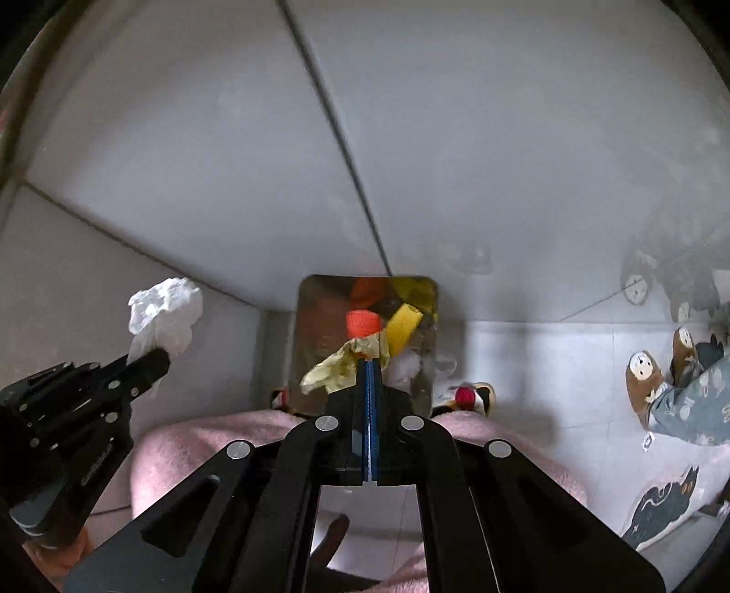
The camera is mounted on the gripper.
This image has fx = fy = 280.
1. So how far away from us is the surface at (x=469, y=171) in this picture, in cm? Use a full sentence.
The surface at (x=469, y=171) sits 14.7 cm from the camera.
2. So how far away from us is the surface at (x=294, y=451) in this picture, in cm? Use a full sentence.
The surface at (x=294, y=451) sits 6.2 cm from the camera.
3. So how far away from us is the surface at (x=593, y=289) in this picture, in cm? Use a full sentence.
The surface at (x=593, y=289) sits 30.2 cm from the camera.
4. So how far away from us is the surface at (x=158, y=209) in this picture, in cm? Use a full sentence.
The surface at (x=158, y=209) sits 20.7 cm from the camera.
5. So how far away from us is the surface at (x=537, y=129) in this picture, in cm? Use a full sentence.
The surface at (x=537, y=129) sits 9.9 cm from the camera.
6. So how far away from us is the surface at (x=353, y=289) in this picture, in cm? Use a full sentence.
The surface at (x=353, y=289) sits 36.1 cm from the camera.
